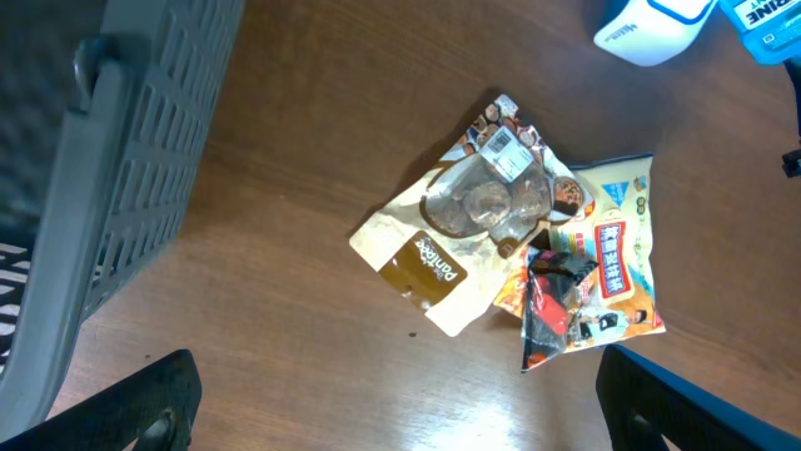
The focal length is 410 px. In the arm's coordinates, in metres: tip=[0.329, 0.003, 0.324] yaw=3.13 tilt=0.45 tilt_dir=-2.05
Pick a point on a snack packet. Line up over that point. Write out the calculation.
Snack packet: pixel (441, 242)
Spot straight below the gripper: (332, 238)
Error right in the picture ~ 0.108 m
Error up in the picture ~ -0.002 m
Picture right, in the arm's axes = (cos(yaw), sin(yaw)) = (cos(3.13), sin(3.13)) = (-1.000, 0.012)
Picture up, in the arm's axes = (-sin(yaw), cos(yaw)) = (-0.012, -1.000)
Move = error right * picture right + error up * picture up = 0.108 * (-1.000, 0.012) + (-0.002) * (-0.012, -1.000) = (-0.108, 0.003) m
Target = tip + move = (0.329, 0.003) + (-0.108, 0.003) = (0.221, 0.006) m
Length of the move = sqrt((-0.108)**2 + 0.003**2) = 0.108 m
Already lined up (within 0.02 m)? 0.108 >= 0.02, so no
